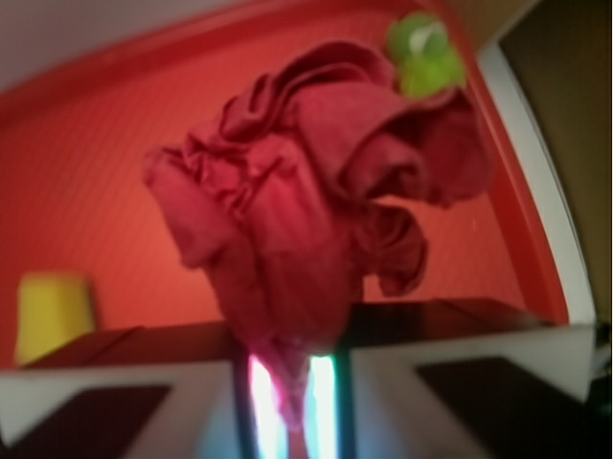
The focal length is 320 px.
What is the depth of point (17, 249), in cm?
18.3
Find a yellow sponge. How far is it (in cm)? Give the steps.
Pixel: (54, 298)
Endpoints: (18, 318), (92, 318)
Span in the image = 92 - 18 = 74 px
Real span ~ 3.6 cm
Distance from the camera = focal length * real span / span in the image = 320 * 3.6 / 74 = 15.6 cm
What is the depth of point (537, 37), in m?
0.18
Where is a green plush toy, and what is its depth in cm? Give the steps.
Pixel: (422, 53)
Endpoints: (397, 64), (451, 45)
Span in the image = sqrt((451 - 397)**2 + (64 - 45)**2) = 57 px
Real span ~ 3.0 cm
Distance from the camera = focal length * real span / span in the image = 320 * 3.0 / 57 = 16.8 cm
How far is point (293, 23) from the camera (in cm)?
19.5
